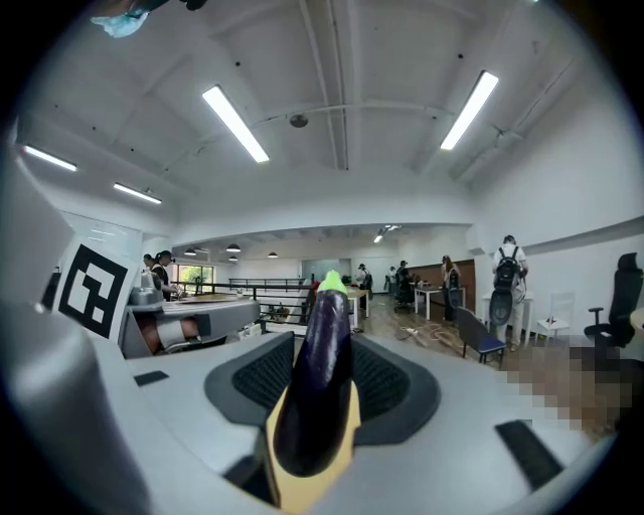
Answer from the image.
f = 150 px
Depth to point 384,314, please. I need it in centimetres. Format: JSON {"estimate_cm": 427.0}
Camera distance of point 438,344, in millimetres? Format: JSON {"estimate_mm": 2021}
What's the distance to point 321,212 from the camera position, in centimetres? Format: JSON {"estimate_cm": 301.7}
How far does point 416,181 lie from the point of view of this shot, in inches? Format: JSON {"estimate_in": 109.2}
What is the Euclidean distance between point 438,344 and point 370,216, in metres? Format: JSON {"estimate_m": 2.632}
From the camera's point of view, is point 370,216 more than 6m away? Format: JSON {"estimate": false}
